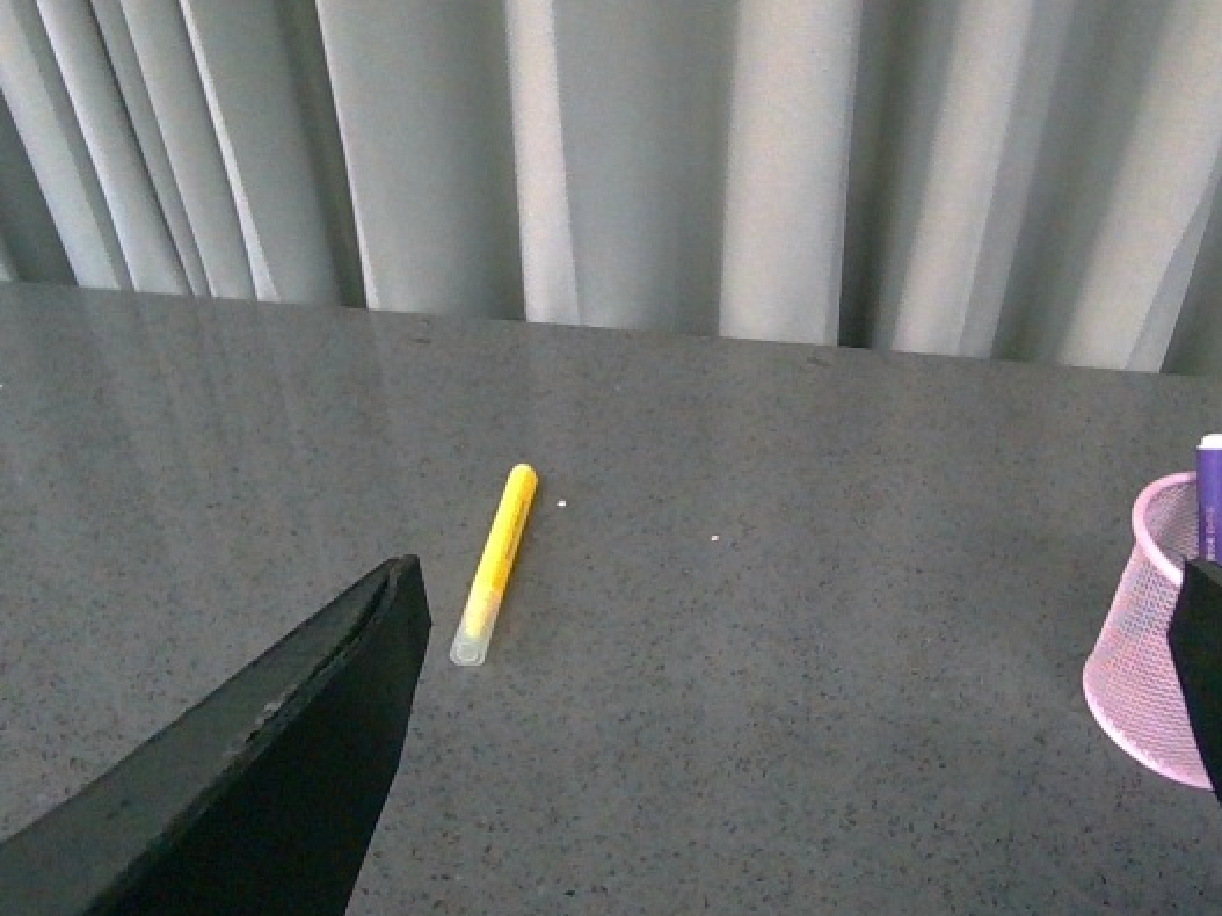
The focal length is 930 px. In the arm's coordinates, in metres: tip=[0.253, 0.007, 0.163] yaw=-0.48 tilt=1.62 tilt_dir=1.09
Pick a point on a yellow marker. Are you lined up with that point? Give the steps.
Yellow marker: pixel (485, 594)
Where the gripper would land if lowered straight down: below the picture
Gap right in the picture: about -0.103 m
Gap up in the picture: about 0.260 m
Picture right, in the arm's axes = (cos(yaw), sin(yaw)) = (cos(-0.48), sin(-0.48)) = (0.887, -0.462)
Picture up, in the arm's axes = (-sin(yaw), cos(yaw)) = (0.462, 0.887)
Move = gap right * picture right + gap up * picture up = -0.103 * (0.887, -0.462) + 0.260 * (0.462, 0.887) = (0.029, 0.278) m
New position = tip + move = (0.253, 0.007) + (0.029, 0.278) = (0.282, 0.285) m
Length of the move = sqrt(0.029^2 + 0.278^2) = 0.280 m
Lined up (within 0.02 m)? 0.280 >= 0.02, so no
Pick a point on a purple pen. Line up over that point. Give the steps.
Purple pen: pixel (1218, 458)
Where the gripper would land if lowered straight down: below the picture
Gap right in the picture: about 0.200 m
Gap up in the picture: about 0.231 m
Picture right, in the arm's axes = (cos(yaw), sin(yaw)) = (cos(-0.48), sin(-0.48)) = (0.887, -0.462)
Picture up, in the arm's axes = (-sin(yaw), cos(yaw)) = (0.462, 0.887)
Move = gap right * picture right + gap up * picture up = 0.200 * (0.887, -0.462) + 0.231 * (0.462, 0.887) = (0.284, 0.112) m
New position = tip + move = (0.253, 0.007) + (0.284, 0.112) = (0.537, 0.119) m
Length of the move = sqrt(0.284^2 + 0.112^2) = 0.305 m
Already lined up (within 0.02 m)? 0.305 >= 0.02, so no
